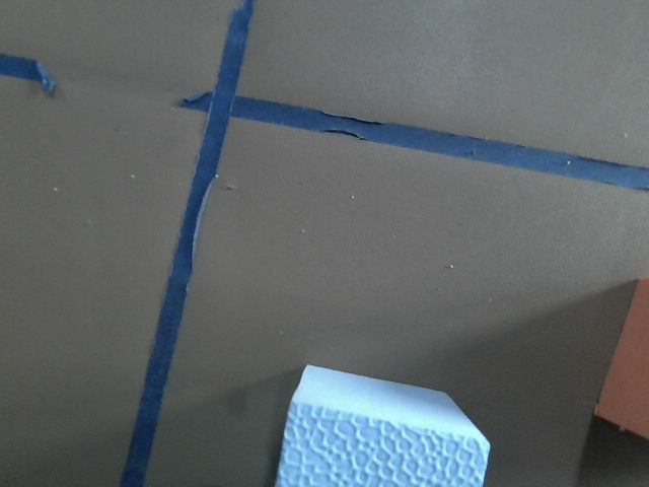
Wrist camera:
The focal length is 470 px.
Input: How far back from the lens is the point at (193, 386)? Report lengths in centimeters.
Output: 20
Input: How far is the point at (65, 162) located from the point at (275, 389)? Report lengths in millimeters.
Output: 137
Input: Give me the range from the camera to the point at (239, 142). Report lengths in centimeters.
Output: 21
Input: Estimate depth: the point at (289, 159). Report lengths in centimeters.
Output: 21
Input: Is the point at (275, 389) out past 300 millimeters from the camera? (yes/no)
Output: no
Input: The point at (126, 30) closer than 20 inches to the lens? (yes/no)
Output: yes
